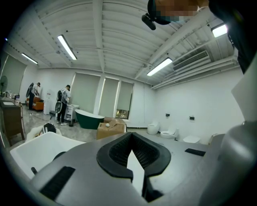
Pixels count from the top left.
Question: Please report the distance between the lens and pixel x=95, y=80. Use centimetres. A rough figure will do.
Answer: I'd say 284 centimetres.

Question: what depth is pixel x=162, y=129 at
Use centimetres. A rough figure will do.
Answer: 266 centimetres.

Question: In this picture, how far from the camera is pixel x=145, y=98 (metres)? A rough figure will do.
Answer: Its depth is about 3.50 metres.

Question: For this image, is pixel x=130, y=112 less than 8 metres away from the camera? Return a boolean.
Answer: true

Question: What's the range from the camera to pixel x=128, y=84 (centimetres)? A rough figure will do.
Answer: Estimated at 340 centimetres.

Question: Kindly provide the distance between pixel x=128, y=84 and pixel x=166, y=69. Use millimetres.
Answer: Just about 2050 millimetres.

